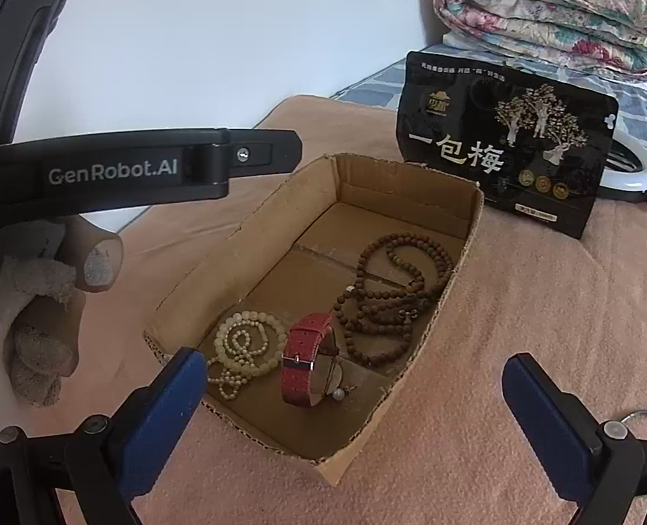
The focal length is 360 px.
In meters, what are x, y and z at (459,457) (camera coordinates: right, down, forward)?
(0.084, 0.128, 0.194)

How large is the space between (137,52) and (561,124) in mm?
510

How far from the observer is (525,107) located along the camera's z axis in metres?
0.280

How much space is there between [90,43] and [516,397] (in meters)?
0.516

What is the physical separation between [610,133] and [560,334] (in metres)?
0.191

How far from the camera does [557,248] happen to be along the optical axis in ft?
0.980

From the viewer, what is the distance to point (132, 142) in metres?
0.080

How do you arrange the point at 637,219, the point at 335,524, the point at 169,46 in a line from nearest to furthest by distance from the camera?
the point at 335,524 < the point at 637,219 < the point at 169,46

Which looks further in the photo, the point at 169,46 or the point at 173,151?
the point at 169,46

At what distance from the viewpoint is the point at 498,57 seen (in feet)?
2.665

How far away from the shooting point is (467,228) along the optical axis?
314 millimetres

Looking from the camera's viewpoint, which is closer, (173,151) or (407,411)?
(173,151)

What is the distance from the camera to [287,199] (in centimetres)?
33.3

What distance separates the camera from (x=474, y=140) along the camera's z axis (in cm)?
33.4

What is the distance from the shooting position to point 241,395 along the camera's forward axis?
24.8 centimetres

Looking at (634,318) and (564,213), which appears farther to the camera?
(564,213)

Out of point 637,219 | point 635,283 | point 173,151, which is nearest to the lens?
point 173,151

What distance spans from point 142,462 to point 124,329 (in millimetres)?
299

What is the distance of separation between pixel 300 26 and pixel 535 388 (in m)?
0.691

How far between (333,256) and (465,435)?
19.7 cm

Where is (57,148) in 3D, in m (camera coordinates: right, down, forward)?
(-0.067, -0.027, 0.068)

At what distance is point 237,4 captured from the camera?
0.448 metres

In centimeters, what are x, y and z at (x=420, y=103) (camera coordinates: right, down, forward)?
(10.5, -17.5, 35.6)
